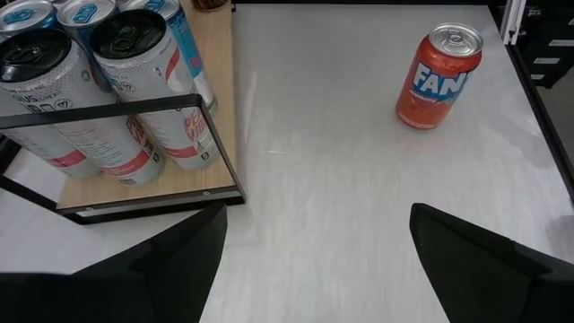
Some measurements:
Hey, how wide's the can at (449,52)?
~62 mm

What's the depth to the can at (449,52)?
~293 mm

